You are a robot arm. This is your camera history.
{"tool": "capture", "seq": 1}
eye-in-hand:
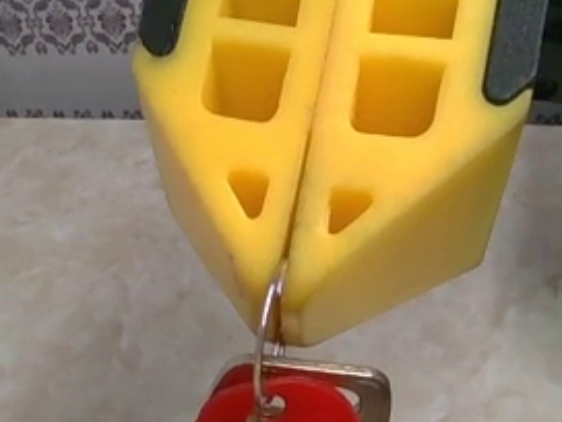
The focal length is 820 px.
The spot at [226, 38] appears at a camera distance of 4.2 inches.
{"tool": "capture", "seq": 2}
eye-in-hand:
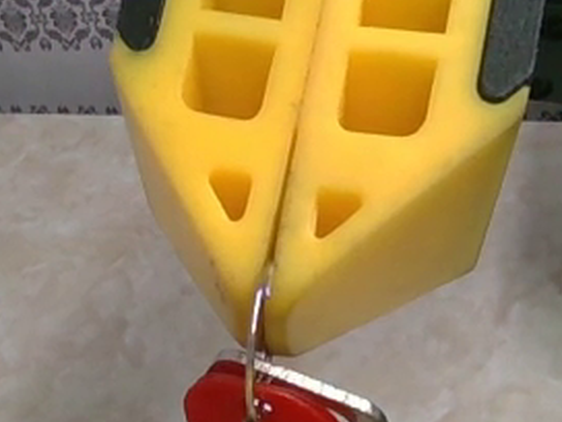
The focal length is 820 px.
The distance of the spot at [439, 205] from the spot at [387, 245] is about 0.3 inches.
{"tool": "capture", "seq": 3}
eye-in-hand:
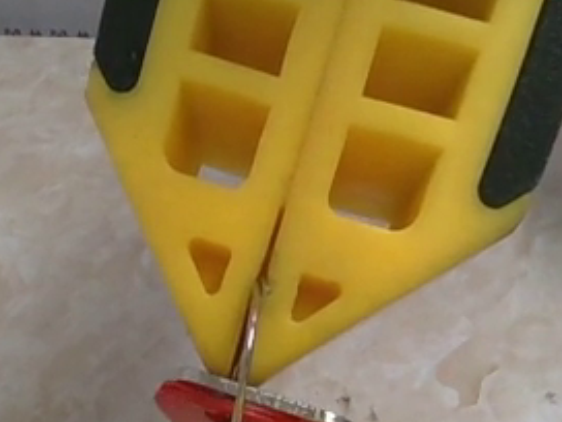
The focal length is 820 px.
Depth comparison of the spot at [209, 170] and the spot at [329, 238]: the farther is the spot at [209, 170].
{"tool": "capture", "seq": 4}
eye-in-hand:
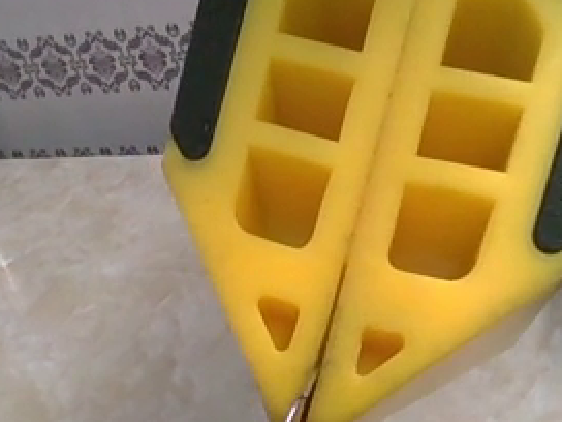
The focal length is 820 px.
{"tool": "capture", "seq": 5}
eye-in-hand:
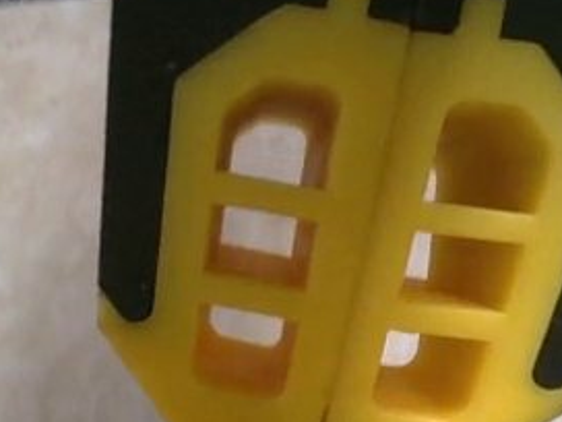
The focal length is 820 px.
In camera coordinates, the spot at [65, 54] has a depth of 26.5 inches.
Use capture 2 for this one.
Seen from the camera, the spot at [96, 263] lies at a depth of 23.0 inches.
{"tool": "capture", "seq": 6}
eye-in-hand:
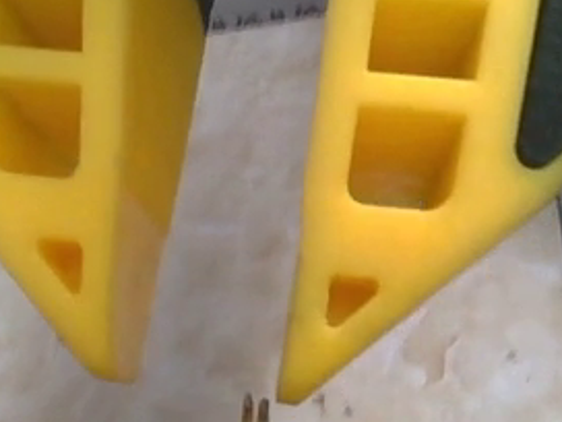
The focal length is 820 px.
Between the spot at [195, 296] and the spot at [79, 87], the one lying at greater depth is the spot at [195, 296].
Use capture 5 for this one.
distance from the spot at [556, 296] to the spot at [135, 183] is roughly 1.7 inches
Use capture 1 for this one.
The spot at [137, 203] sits 25.6 inches from the camera.
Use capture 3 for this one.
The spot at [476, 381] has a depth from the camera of 16.2 inches.
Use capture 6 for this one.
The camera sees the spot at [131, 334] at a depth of 3.7 inches.
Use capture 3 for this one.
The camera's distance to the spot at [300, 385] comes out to 16.4 inches.
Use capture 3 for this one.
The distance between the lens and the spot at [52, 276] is 20.0 inches.
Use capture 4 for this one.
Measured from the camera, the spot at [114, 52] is 33.3 inches away.
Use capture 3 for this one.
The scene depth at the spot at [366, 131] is 3.5 inches.
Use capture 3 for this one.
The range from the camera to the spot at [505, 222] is 3.5 inches.
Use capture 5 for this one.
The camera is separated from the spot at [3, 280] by 20.1 inches.
